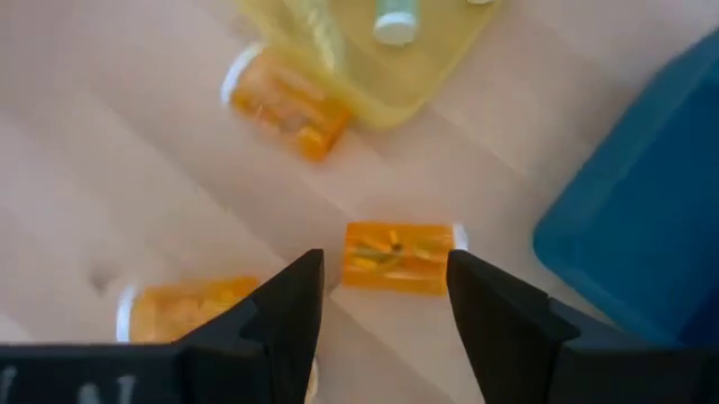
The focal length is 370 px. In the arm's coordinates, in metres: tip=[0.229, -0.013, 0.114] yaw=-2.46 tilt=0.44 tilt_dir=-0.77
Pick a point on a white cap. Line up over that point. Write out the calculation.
White cap: at (396, 24)
Spot straight below the gripper: (386, 248)
Error right in the picture ≈ 0.006 m
Error up in the picture ≈ 0.138 m
Picture right, in the arm's axes = (cos(yaw), sin(yaw)) = (cos(-2.46), sin(-2.46)) = (-0.777, -0.630)
Picture up, in the arm's axes = (-sin(yaw), cos(yaw)) = (0.630, -0.777)
Move = error right × picture right + error up × picture up = 0.006 × (-0.777, -0.630) + 0.138 × (0.630, -0.777) = (0.082, -0.111) m
Goal = tip + move = (0.229, -0.013) + (0.082, -0.111) = (0.311, -0.124) m
Length of the move = √(0.082² + (-0.111)²) = 0.138 m
Lined up already (within 0.02 m)? 0.138 ≥ 0.02, so no
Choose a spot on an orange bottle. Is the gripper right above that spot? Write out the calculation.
Orange bottle: at (267, 90)
Spot straight below the gripper: (386, 248)
Error right in the picture ≈ -0.065 m
Error up in the picture ≈ 0.088 m
Picture right, in the arm's axes = (cos(yaw), sin(yaw)) = (cos(-2.46), sin(-2.46)) = (-0.777, -0.630)
Picture up, in the arm's axes = (-sin(yaw), cos(yaw)) = (0.630, -0.777)
Move = error right × picture right + error up × picture up = -0.065 × (-0.777, -0.630) + 0.088 × (0.630, -0.777) = (0.106, -0.027) m
Goal = tip + move = (0.229, -0.013) + (0.106, -0.027) = (0.335, -0.040) m
Length of the move = √(0.106² + (-0.027)²) = 0.109 m
Lined up (within 0.02 m)? 0.109 ≥ 0.02, so no
